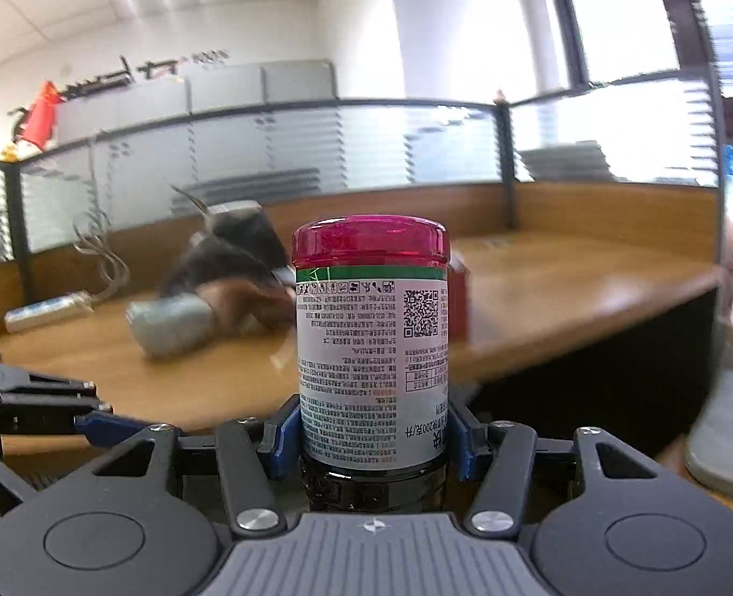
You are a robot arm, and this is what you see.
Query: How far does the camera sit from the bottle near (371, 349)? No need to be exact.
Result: 9 cm.
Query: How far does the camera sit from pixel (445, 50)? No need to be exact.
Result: 153 cm.
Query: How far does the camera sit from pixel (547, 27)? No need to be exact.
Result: 155 cm.
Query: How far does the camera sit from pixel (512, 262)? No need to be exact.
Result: 64 cm.
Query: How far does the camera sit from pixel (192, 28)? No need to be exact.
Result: 224 cm.
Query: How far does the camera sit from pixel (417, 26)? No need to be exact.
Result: 147 cm.
